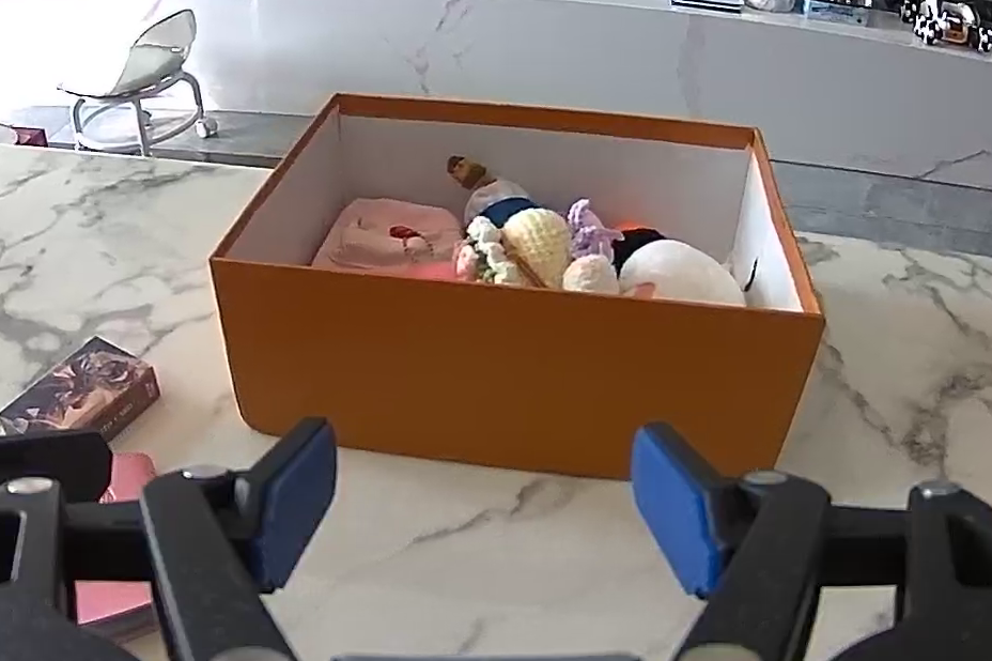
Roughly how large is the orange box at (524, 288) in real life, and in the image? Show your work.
Real size ≈ 28.6 cm
Opposite edges: (211, 261), (821, 314)
Apparent size = √((821 − 211)² + (314 − 261)²) = 612 px
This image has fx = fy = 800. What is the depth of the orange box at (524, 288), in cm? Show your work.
Depth = focal length × real size ÷ apparent size = 800 × 28.6 ÷ 612 = 37.4 cm
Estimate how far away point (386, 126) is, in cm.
54.7
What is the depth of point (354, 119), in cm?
54.9
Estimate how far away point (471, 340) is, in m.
0.371
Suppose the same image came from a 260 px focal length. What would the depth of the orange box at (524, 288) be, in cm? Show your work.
Depth = focal length × real size ÷ apparent size = 260 × 28.6 ÷ 612 = 12.2 cm
